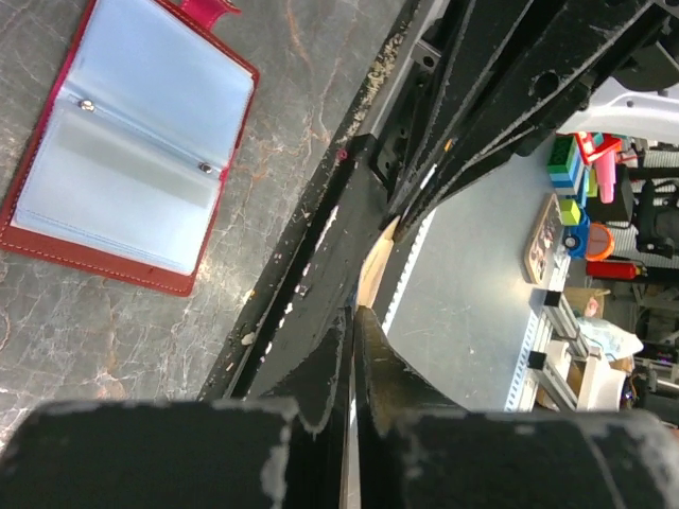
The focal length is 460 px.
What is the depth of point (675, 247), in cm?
336.3
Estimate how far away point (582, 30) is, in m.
0.151
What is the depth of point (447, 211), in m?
0.515
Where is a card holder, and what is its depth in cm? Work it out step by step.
Pixel: (109, 206)
Edges: (44, 111), (227, 171)
Size in pixels = sqrt((227 - 44)**2 + (171 - 111)**2) = 193 px
Actual size ~ 10.1 cm
Distance = focal length * actual size / size in pixels = 460 * 10.1 / 193 = 24.1 cm
